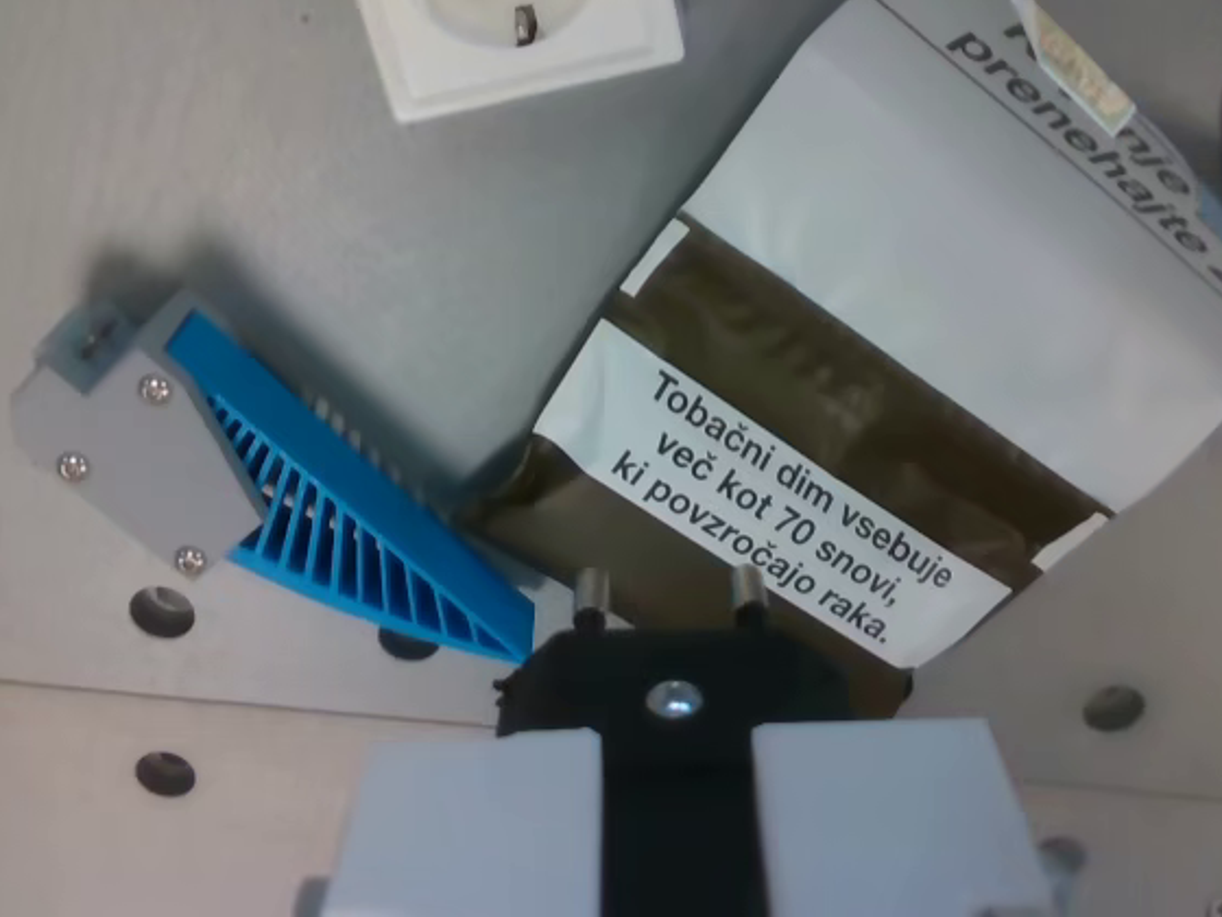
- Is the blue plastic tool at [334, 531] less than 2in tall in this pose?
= yes
